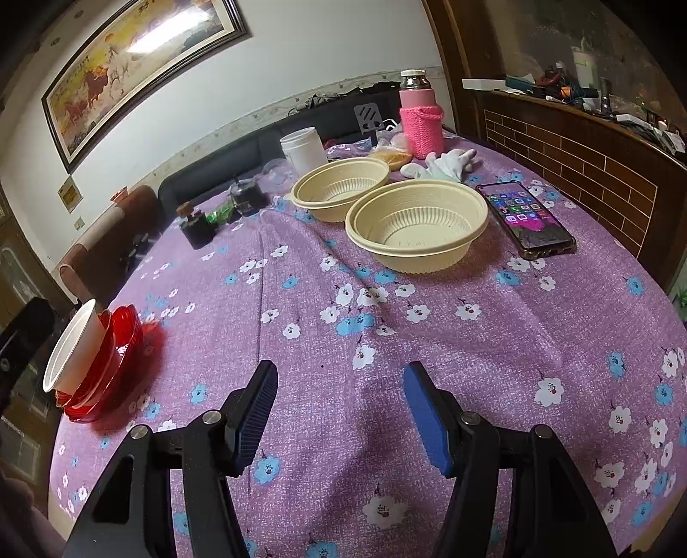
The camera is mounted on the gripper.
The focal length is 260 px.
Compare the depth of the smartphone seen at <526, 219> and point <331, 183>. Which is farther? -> point <331, 183>
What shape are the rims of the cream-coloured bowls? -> Round
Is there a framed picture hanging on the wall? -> Yes, there is
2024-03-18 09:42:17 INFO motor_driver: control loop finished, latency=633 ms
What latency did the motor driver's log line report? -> The log line reported a latency of 633 ms.
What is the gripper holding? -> Nothing
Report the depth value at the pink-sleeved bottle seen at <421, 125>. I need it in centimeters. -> around 40 cm
